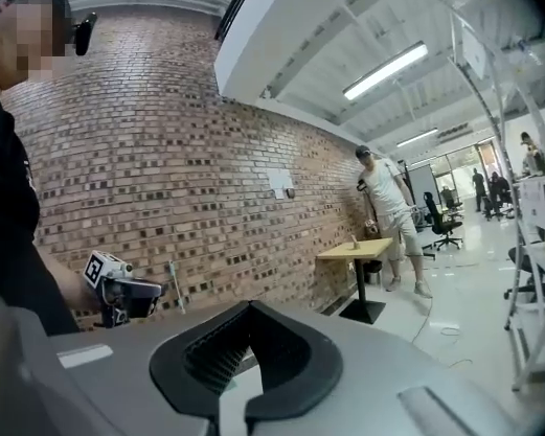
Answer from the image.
How far does the mop handle seen at (x=174, y=281) lie from the point of view of this shot? (in cm) Number only.
=> 84.0
Which is nearer to us in this shot, the spot at pixel (x=218, y=318) or the spot at pixel (x=362, y=125)?
=> spot at pixel (x=218, y=318)
How far is the spot at pixel (x=313, y=306) from where the picture was taken? (in cm) Number only.
=> 149.4
Which has more distance from the camera: the spot at pixel (x=235, y=259) or the spot at pixel (x=281, y=272)?
=> spot at pixel (x=281, y=272)
